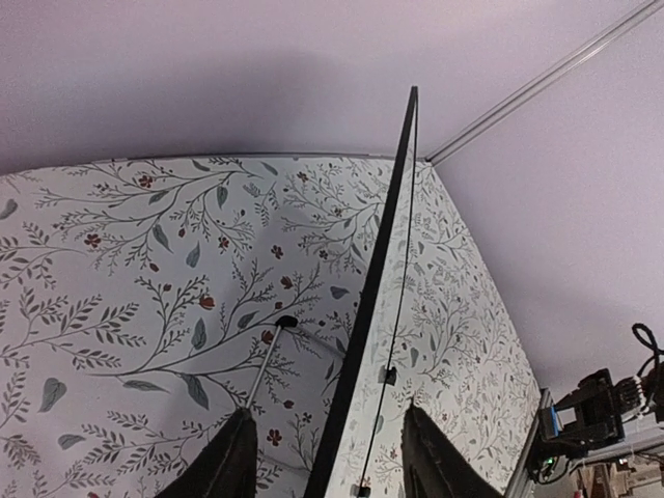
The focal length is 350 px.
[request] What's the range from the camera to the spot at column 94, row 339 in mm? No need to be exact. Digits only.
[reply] 245
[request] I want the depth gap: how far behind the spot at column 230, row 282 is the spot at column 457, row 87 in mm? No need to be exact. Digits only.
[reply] 216
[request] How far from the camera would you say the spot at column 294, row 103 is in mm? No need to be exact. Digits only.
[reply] 418
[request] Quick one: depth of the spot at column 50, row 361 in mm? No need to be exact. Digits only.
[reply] 210
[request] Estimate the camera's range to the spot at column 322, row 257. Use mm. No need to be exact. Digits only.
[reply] 466
